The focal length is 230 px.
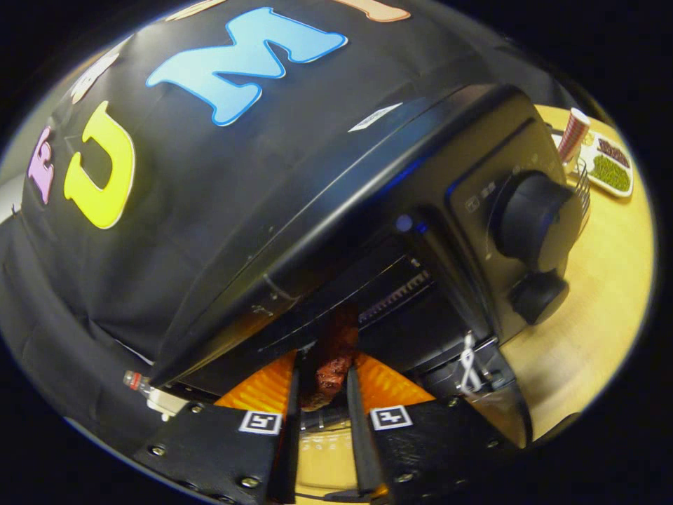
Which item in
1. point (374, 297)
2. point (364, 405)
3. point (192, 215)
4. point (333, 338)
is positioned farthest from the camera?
point (192, 215)

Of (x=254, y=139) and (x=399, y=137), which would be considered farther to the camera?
(x=254, y=139)

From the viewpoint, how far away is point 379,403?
0.076 metres

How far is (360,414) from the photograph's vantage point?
0.068 metres

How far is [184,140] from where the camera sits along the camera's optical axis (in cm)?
29.3

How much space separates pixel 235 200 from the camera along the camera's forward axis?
1.232 ft

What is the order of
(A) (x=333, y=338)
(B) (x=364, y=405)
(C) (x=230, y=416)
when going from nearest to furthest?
1. (C) (x=230, y=416)
2. (B) (x=364, y=405)
3. (A) (x=333, y=338)

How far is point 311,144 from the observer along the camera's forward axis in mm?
338

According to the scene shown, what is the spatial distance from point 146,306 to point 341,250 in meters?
0.699

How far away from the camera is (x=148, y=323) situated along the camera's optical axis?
477 millimetres

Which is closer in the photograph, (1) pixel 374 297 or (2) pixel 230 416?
(2) pixel 230 416

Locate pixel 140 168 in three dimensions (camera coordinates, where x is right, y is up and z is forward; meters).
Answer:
(-0.389, 0.199, 0.293)

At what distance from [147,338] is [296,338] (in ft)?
2.110

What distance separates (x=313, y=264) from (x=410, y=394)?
3.21 inches

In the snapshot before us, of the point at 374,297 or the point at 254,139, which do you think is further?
the point at 254,139

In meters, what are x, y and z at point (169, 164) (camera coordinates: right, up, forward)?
(-0.312, 0.195, 0.310)

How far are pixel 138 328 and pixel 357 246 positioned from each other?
2.610ft

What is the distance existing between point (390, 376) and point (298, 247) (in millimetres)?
90

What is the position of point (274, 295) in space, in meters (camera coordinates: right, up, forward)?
(-0.020, -0.016, 0.070)

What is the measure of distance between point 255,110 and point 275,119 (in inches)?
1.69

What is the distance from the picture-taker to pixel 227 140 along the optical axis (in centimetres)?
31.4

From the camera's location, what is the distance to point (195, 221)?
38.3cm

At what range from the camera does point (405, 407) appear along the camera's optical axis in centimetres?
6.5
